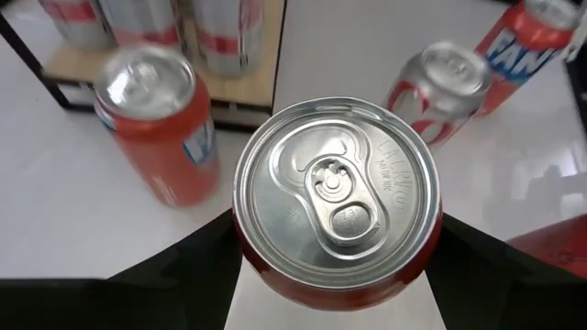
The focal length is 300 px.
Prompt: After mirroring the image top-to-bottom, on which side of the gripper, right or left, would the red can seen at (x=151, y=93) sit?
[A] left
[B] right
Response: [A]

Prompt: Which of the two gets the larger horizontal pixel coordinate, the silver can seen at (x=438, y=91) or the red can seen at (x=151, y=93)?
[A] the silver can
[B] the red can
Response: [A]

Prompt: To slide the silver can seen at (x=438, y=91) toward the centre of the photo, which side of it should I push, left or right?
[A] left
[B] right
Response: [B]

